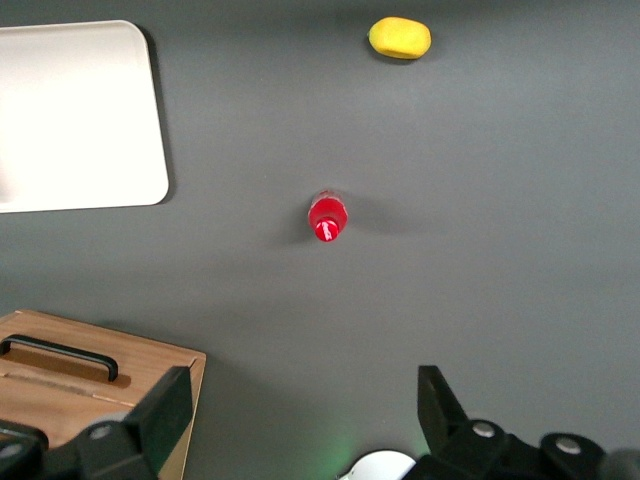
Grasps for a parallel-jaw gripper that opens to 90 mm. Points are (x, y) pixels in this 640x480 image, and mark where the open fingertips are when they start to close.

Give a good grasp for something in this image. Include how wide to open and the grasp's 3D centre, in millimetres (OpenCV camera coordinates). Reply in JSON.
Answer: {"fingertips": [[324, 196], [332, 251]], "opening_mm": 68, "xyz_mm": [4, -19, 460]}

